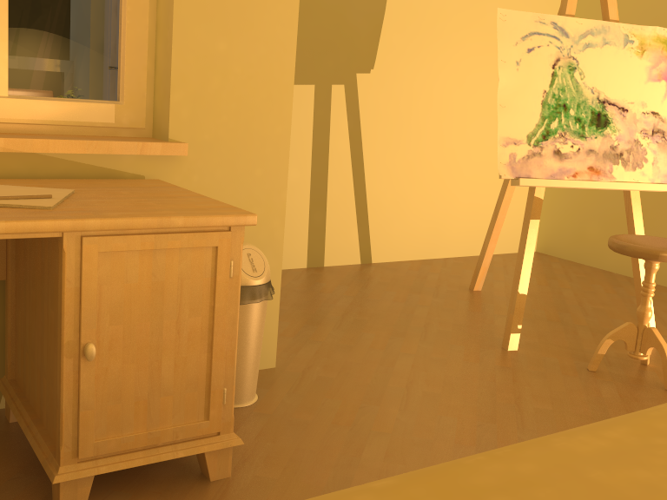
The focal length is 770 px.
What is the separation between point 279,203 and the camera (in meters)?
2.78

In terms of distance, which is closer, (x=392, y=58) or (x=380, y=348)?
(x=380, y=348)

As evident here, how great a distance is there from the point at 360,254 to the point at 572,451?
11.3ft

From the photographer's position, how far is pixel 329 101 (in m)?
4.46

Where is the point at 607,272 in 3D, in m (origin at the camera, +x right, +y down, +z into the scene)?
(1.83, 0.15, 5.17)

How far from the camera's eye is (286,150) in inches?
108

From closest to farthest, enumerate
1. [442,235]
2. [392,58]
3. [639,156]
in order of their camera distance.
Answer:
[639,156], [392,58], [442,235]

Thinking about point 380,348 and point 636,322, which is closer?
point 380,348

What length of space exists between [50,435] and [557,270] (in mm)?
3851

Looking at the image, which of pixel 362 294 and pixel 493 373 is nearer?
pixel 493 373

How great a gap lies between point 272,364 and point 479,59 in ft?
9.69

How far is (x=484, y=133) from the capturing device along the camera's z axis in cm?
518

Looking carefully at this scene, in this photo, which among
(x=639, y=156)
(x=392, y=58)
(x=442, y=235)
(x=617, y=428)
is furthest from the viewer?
(x=442, y=235)

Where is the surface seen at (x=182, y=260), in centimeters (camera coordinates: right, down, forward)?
(-37, 3, 187)

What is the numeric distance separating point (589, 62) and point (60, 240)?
2543 millimetres

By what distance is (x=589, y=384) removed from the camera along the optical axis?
301 cm

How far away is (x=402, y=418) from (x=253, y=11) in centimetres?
144

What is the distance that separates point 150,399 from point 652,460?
1.14 metres

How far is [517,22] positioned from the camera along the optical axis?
3270 millimetres

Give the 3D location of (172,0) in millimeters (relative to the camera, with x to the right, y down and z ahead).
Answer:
(-511, -792, 2419)

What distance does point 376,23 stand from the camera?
452cm

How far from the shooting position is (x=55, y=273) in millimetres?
1844

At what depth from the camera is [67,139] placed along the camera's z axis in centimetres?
229
